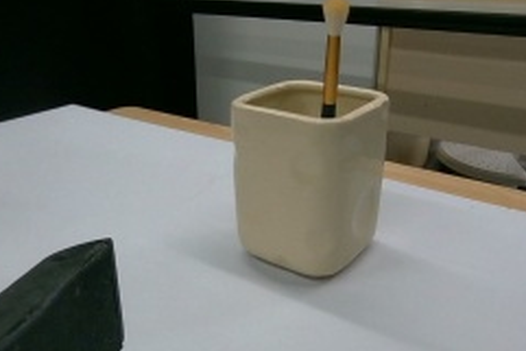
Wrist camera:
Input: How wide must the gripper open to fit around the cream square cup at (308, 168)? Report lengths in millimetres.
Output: about 93 mm
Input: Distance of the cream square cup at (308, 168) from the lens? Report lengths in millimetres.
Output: about 264 mm
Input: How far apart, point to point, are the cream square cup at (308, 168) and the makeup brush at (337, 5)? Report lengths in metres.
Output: about 0.084 m
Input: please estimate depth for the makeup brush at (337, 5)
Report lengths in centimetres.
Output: about 22.2 cm
